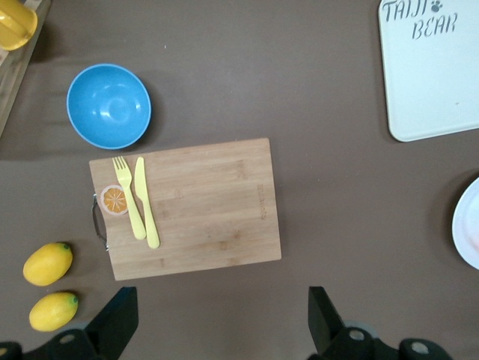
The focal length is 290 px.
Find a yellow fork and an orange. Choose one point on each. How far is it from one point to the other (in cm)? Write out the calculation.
Yellow fork: at (123, 174), depth ~ 52.5 cm
Orange: at (112, 198), depth ~ 53.4 cm
Difference in the image plane ~ 5.0 cm
Depth difference = 53.4 - 52.5 = 0.9 cm
Total distance = sqrt(difference in the image plane**2 + depth difference**2) = sqrt(5.0**2 + 0.9**2) = 5.1 cm
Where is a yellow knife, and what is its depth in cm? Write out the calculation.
Location: (140, 175)
Opposite edges: (137, 161), (153, 248)
Size in the image = sqrt((153 - 137)**2 + (248 - 161)**2) = 88 px
Physical size ~ 16.7 cm
Depth = focal length * physical size / size in the image = 290 * 16.7 / 88 = 55.0 cm
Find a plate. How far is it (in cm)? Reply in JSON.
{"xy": [466, 214], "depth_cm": 57.4}
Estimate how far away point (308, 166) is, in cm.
55.5
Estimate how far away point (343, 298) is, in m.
0.606
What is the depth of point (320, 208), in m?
0.570
